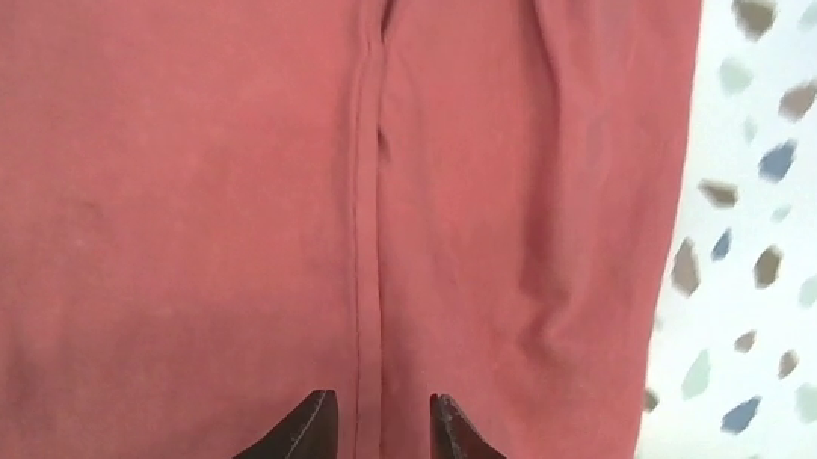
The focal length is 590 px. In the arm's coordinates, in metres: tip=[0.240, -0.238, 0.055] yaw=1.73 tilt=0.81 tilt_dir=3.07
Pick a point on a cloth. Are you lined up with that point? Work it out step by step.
Cloth: at (239, 177)
Going straight down, the gripper lands at: (354, 372)
Offset right in the image ≈ -0.036 m
Offset up in the image ≈ 0.061 m
Image right, in the arm's axes = (cos(yaw), sin(yaw)) = (cos(1.73), sin(1.73)) = (-0.159, 0.987)
Image up, in the arm's axes = (-sin(yaw), cos(yaw)) = (-0.987, -0.159)
Move = offset right · image right + offset up · image up = -0.036 · (-0.159, 0.987) + 0.061 · (-0.987, -0.159) = (-0.054, -0.045) m
Goal = tip + move = (0.240, -0.238) + (-0.054, -0.045) = (0.186, -0.283) m
Length of the move = √((-0.054)² + (-0.045)²) = 0.070 m
Lined up (within 0.02 m)? 0.070 ≥ 0.02, so no
